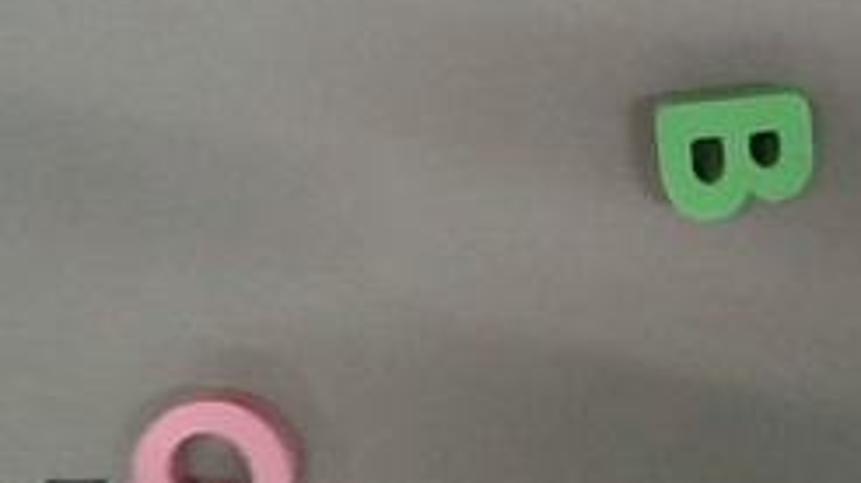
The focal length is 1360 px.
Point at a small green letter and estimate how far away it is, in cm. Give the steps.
Position in the image: (733, 145)
Edges: (658, 161), (814, 144)
Size in the image = sqrt((814 - 658)^2 + (161 - 144)^2) = 157 px
Physical size ≈ 3.2 cm
Distance = focal length * physical size / size in the image = 1360 * 3.2 / 157 = 27.7 cm
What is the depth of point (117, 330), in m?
0.29
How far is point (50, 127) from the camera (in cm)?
28.1
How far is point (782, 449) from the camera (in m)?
0.29
